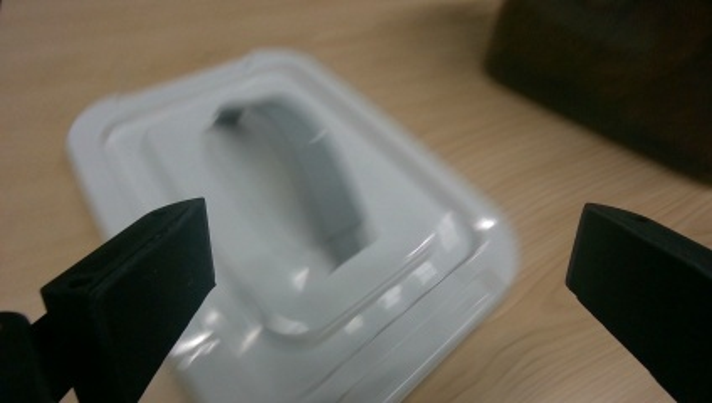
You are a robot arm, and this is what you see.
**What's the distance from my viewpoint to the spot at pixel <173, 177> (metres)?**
0.211m

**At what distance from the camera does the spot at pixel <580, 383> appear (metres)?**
0.160m

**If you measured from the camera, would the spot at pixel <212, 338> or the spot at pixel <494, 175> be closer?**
the spot at pixel <212, 338>

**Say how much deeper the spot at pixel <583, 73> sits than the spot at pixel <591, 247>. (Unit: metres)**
0.171m

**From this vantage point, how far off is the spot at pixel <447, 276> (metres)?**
0.183m

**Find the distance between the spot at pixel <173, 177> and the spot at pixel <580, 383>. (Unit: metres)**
0.232m

